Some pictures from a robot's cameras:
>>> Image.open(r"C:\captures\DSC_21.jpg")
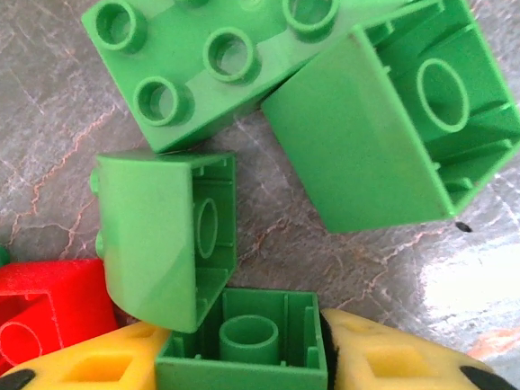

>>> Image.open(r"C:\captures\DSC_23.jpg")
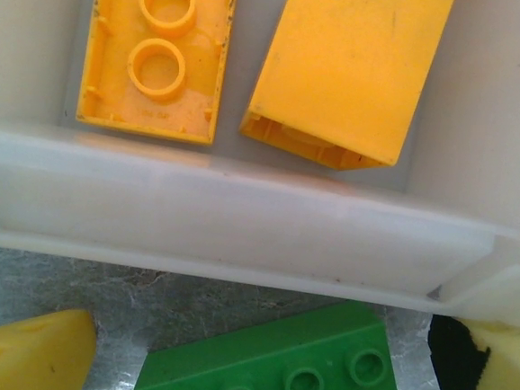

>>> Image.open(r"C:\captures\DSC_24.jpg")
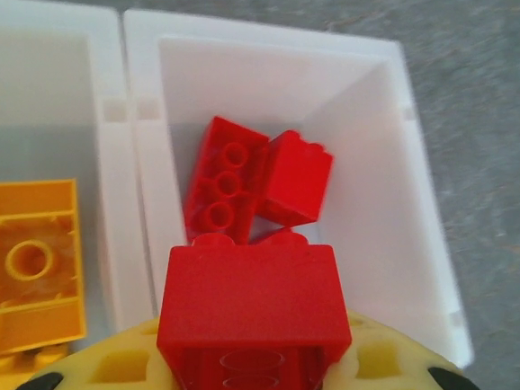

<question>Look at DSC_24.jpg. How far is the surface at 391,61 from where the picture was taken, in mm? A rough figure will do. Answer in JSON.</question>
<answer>{"value_mm": 158}</answer>
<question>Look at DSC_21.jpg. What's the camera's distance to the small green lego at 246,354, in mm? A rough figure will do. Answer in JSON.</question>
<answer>{"value_mm": 71}</answer>
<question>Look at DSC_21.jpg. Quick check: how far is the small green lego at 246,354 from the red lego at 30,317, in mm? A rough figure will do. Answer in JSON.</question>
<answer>{"value_mm": 56}</answer>
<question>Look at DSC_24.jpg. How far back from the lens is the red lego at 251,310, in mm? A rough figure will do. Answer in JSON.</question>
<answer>{"value_mm": 60}</answer>
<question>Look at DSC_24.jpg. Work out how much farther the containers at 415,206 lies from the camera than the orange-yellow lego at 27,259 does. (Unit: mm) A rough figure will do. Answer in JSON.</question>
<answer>{"value_mm": 23}</answer>
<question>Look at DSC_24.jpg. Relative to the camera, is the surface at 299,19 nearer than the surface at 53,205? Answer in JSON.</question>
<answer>{"value": false}</answer>
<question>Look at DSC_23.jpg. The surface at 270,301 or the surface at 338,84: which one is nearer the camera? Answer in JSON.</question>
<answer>{"value": "surface at 338,84"}</answer>
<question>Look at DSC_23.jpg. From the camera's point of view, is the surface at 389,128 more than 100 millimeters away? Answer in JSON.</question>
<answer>{"value": false}</answer>
